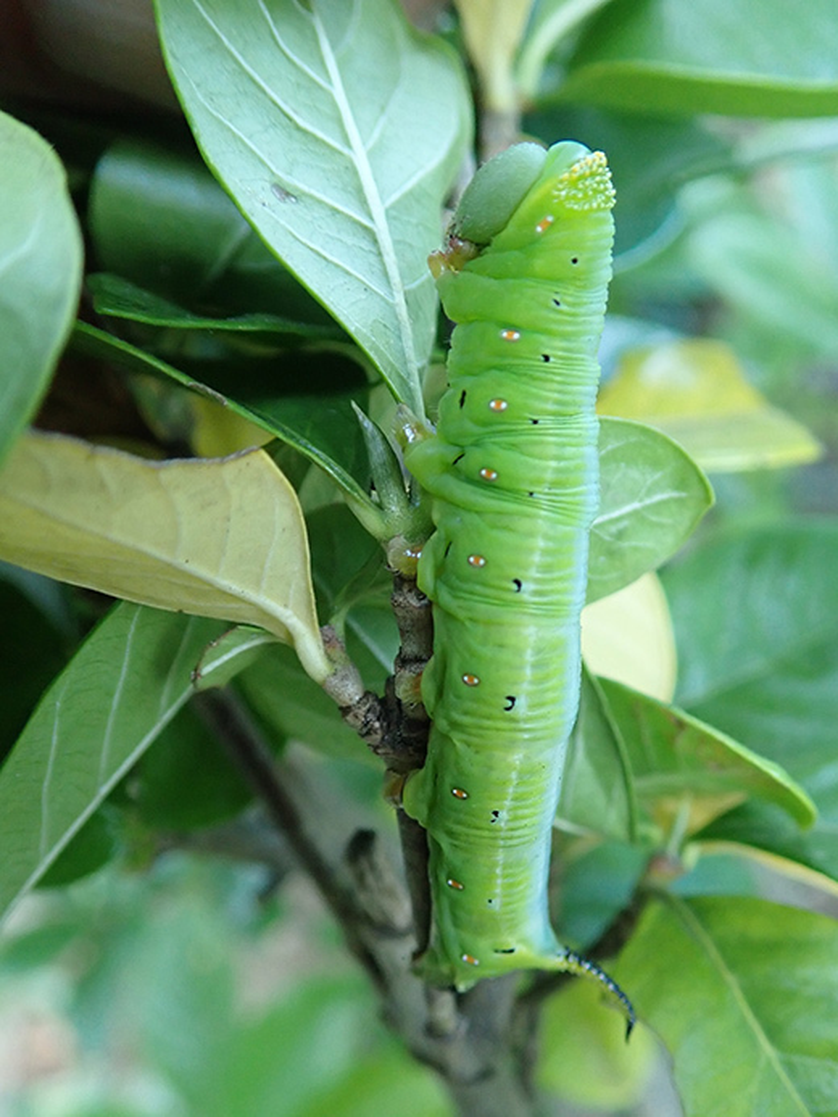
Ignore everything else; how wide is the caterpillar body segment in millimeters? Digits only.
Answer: 10
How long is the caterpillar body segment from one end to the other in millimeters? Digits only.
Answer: 54
